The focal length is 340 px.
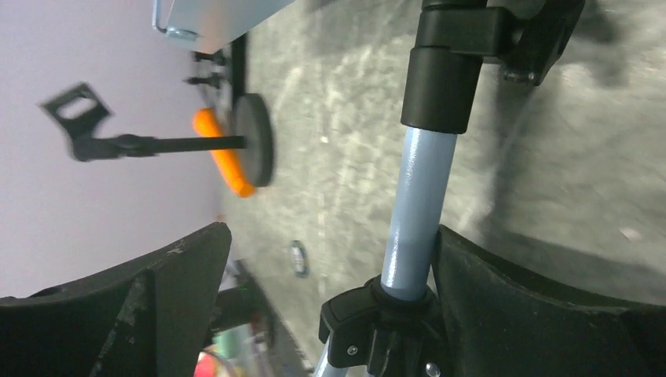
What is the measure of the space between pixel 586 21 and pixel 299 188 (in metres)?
0.262

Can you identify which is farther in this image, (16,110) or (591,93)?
(16,110)

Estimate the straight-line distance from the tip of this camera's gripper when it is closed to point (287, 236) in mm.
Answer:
248

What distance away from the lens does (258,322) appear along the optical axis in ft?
1.812

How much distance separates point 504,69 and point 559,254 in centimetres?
6.8

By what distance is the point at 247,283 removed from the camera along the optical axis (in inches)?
22.96

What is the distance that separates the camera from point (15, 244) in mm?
624

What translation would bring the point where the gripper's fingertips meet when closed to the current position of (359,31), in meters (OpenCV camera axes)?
(0.018, -0.113, 0.057)

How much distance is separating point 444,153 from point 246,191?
0.391 meters

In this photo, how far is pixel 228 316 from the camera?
52.3cm

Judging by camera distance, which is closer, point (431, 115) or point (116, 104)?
point (431, 115)

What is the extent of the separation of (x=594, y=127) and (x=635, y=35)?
0.085 feet

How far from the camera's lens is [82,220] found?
26.24 inches

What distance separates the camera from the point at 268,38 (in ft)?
1.138

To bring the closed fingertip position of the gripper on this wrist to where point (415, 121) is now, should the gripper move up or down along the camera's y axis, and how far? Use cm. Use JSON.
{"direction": "up", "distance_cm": 4.0}

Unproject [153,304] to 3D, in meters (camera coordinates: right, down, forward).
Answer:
(-0.049, 0.031, 0.090)

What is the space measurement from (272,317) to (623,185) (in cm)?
48.4

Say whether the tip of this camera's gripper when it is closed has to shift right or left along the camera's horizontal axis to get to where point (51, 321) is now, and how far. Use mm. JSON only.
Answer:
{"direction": "left", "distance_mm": 44}

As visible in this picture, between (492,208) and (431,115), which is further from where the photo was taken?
(492,208)

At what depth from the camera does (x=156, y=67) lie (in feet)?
2.198

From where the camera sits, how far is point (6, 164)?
59.5cm

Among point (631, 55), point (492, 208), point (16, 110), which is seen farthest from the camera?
point (16, 110)

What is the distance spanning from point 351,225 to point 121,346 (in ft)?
0.599

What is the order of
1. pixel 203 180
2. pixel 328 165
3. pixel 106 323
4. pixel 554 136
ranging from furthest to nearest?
pixel 203 180, pixel 328 165, pixel 554 136, pixel 106 323

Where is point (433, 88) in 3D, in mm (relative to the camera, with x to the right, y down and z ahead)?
(30, -31, 107)

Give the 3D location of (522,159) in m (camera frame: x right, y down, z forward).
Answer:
(0.068, -0.010, 0.126)

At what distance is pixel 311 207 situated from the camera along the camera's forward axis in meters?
0.312
